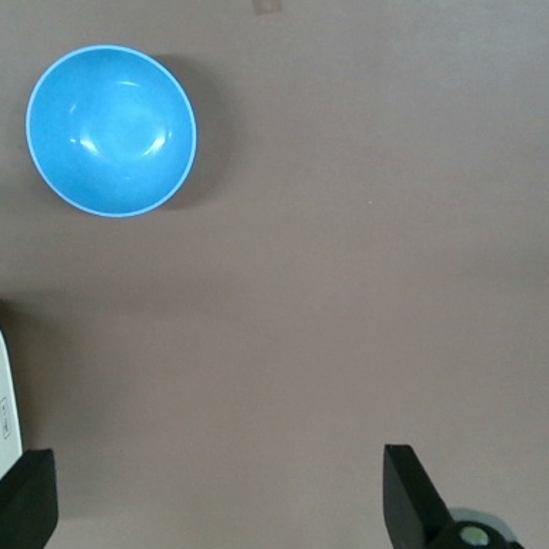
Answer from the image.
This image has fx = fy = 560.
**How far apart sideways are the gripper tips and the sky-blue bowl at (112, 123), and in what direction? Tell me briefly.**
11.6cm to the left, roughly.

**Measure how far the sky-blue bowl sits above or below the gripper's centerline in the wrist view. Tell me briefly.**
Looks like 14.1cm up.

**Would the hand remain short of the sky-blue bowl following a 10cm forward move along its axis?**
yes

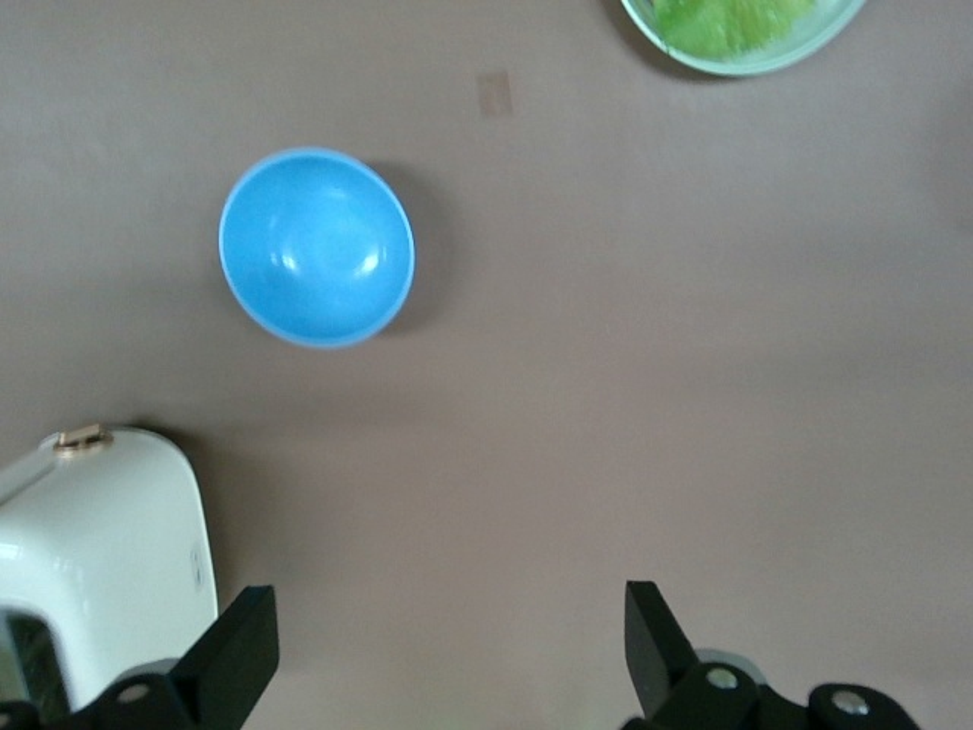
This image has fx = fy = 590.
**How far apart sideways are the gripper tips and the sky-blue bowl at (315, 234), and in what direction? Tell me briefly.**
12.4cm to the left, roughly.

**Measure how far the sky-blue bowl sits above or below the gripper's centerline in the wrist view. Tell me briefly.**
Looks like 14.1cm up.

**Would the hand remain short of the sky-blue bowl following a 10cm forward move along its axis?**
yes

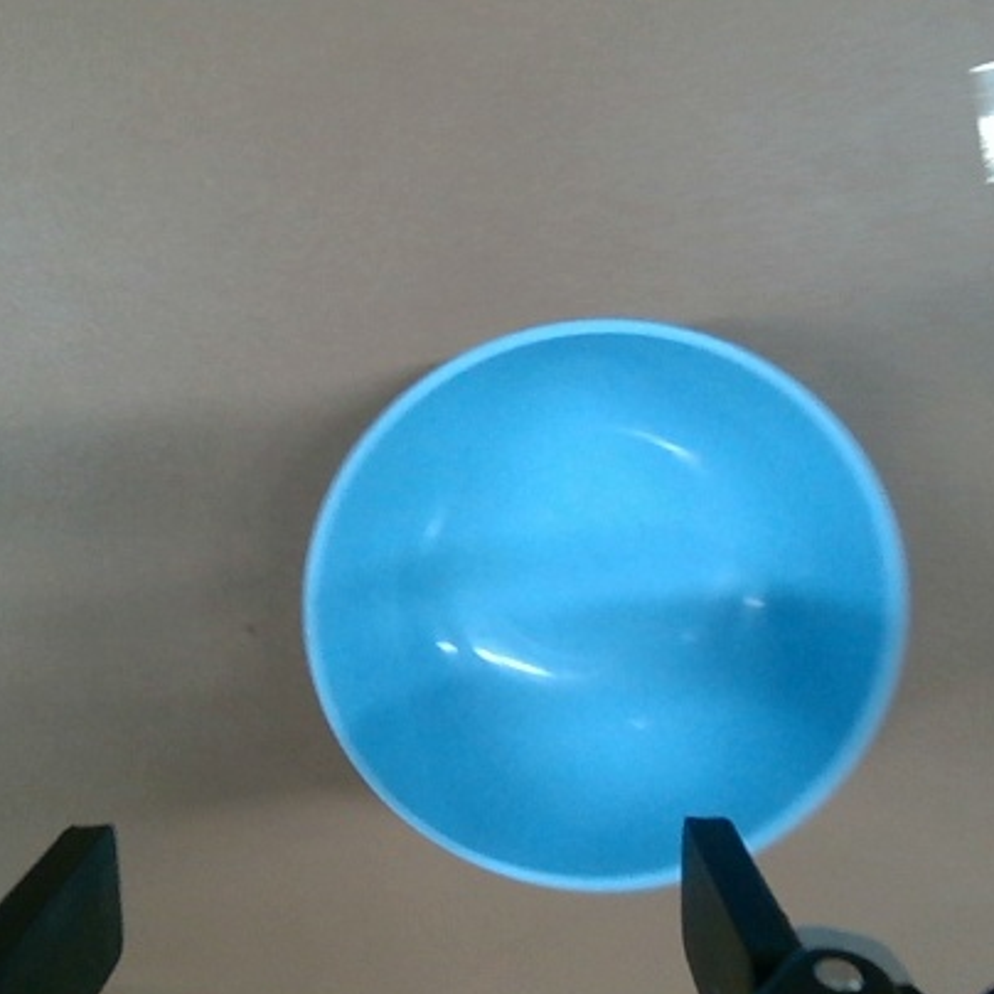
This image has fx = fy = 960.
**How far apart sideways are the gripper tips and the sky-blue bowl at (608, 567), and in what direction? Tell me briefly.**
4.9cm to the right, roughly.

**Measure how far the sky-blue bowl sits above or below the gripper's centerline in the wrist view. Tell me briefly.**
Looks like 3.0cm up.

**Would the hand remain short of the sky-blue bowl following a 5cm forward move along its axis?**
yes

